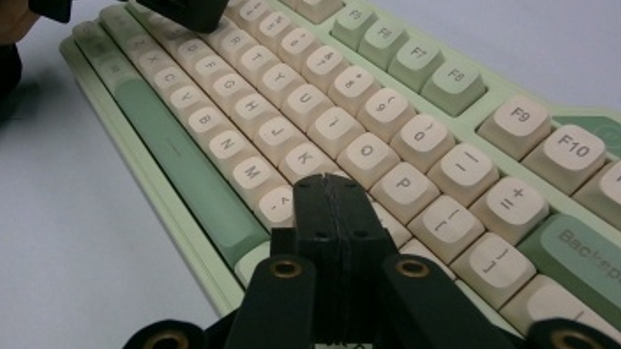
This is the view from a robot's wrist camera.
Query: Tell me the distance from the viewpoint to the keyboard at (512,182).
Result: About 12.3 centimetres
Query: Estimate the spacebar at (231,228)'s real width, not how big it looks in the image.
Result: About 1.7 centimetres
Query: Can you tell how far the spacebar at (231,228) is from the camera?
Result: About 14.0 centimetres
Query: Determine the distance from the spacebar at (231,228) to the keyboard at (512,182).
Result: About 9.6 centimetres
